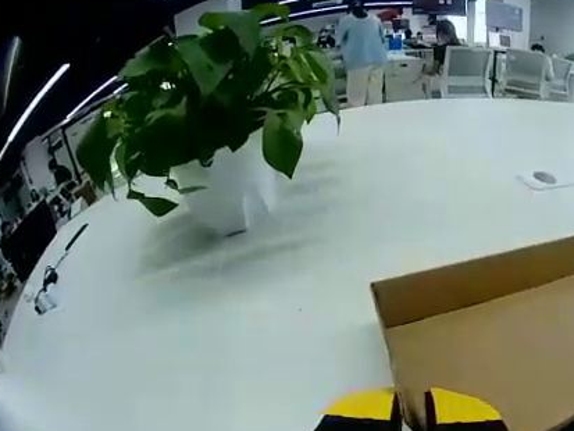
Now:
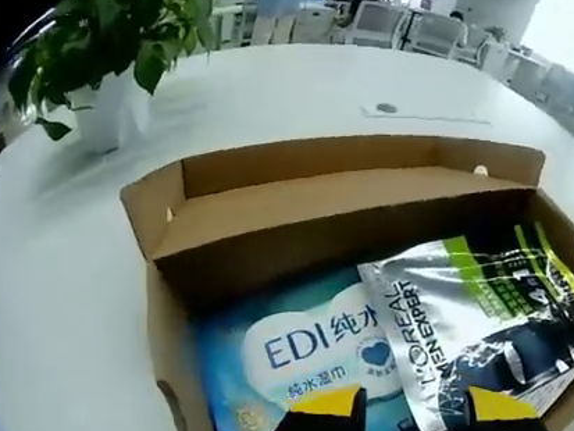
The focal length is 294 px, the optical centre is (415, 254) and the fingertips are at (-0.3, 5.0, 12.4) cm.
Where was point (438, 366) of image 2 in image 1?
out of view
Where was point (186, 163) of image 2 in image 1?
[379, 287]
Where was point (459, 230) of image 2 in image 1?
out of view
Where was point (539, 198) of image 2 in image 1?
out of view
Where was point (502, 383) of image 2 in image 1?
out of view
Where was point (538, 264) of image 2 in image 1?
out of view
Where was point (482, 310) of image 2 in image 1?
out of view
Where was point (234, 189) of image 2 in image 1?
[439, 315]
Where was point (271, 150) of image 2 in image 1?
[480, 266]
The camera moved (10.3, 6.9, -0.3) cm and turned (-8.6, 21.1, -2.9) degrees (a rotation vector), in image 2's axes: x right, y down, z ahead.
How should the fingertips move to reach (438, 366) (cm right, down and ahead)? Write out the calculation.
In image 1: out of view, so can't triangulate
Depth ≈ 14.4 cm
Right of the camera ≈ 1.2 cm
Down from the camera ≈ 5.8 cm
Offset = (right, down, depth) - fingertips = (1.2, 5.8, 14.4) - (-0.3, 5.0, 12.4) = (1.5, 0.8, 2.0) cm
Would the fingertips close on that exact spot? no
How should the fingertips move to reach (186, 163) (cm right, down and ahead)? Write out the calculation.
In image 1: (379, 287)
Lens distortion: too large to triangulate
Depth ≈ 19.8 cm
Right of the camera ≈ -20.8 cm
Down from the camera ≈ -8.3 cm
Offset = (right, down, depth) - fingertips = (-20.8, -8.3, 19.8) - (-0.3, 5.0, 12.4) = (-20.5, -13.3, 7.4) cm
Would the fingertips close on that exact spot? no
